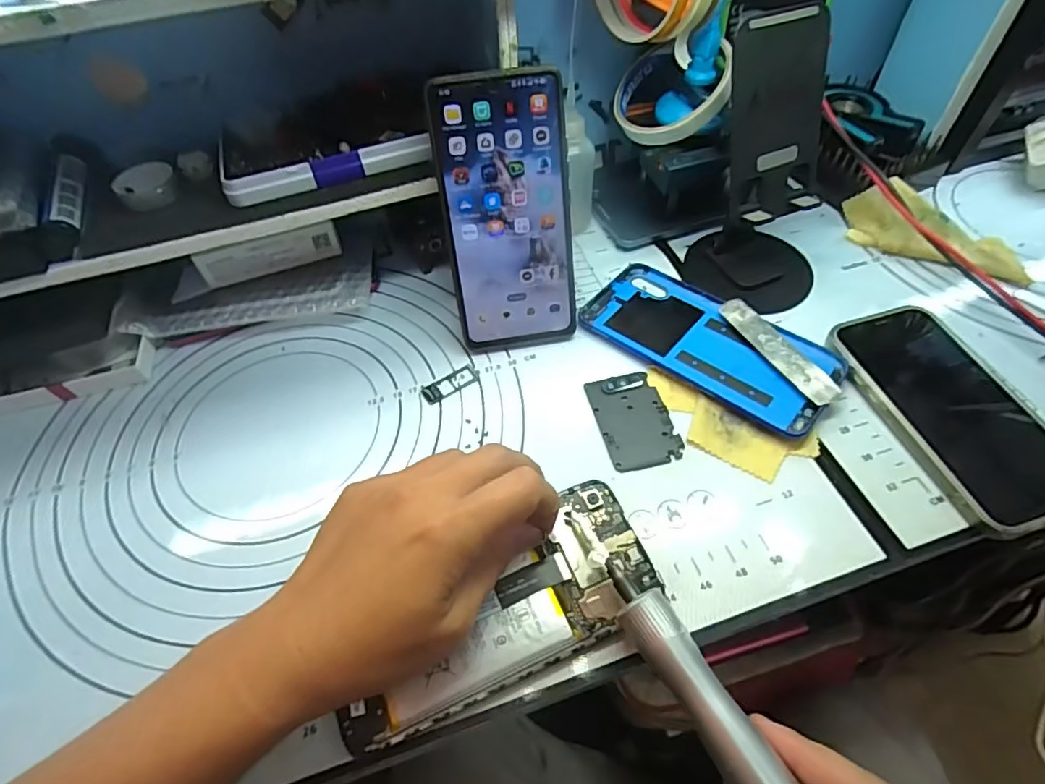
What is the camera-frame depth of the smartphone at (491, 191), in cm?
34.2
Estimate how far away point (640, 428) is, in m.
0.338
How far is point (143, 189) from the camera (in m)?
0.328
